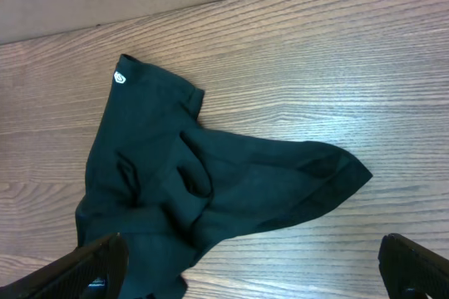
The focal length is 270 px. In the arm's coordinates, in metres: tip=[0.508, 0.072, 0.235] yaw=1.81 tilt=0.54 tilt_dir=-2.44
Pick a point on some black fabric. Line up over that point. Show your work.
Black fabric: pixel (193, 186)
Where the gripper would land: (303, 187)
Offset right in the image ≈ -0.140 m
Offset up in the image ≈ -0.002 m
Image right, in the arm's axes = (cos(yaw), sin(yaw)) = (cos(1.81), sin(1.81)) = (-0.237, 0.972)
Image up, in the arm's axes = (-sin(yaw), cos(yaw)) = (-0.972, -0.237)
Move = offset right · image right + offset up · image up = -0.140 · (-0.237, 0.972) + (-0.002) · (-0.972, -0.237) = (0.035, -0.136) m
New position = tip + move = (0.508, 0.072) + (0.035, -0.136) = (0.543, -0.064) m
Length of the move = √(0.035² + (-0.136)²) = 0.140 m
Lined up already (within 0.02 m)? 0.140 ≥ 0.02, so no
